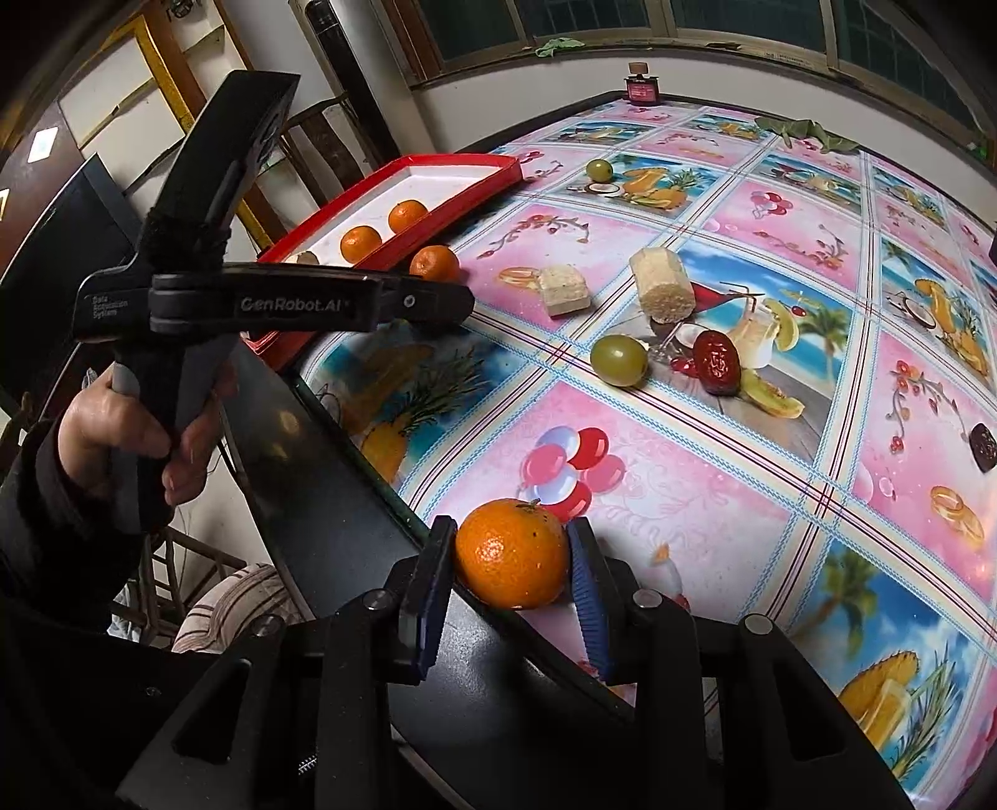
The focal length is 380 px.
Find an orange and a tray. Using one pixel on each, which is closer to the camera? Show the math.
Orange: at (510, 544), depth ~ 9.9 cm
Tray: at (448, 184), depth ~ 36.6 cm
Comparison: 9.9 < 36.6
Closer to the camera: orange
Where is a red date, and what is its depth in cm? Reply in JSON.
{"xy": [718, 364], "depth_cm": 15.0}
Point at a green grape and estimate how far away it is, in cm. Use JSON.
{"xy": [617, 358], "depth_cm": 16.2}
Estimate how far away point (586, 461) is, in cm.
15.8
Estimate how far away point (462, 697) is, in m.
0.116
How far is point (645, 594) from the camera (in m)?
0.076
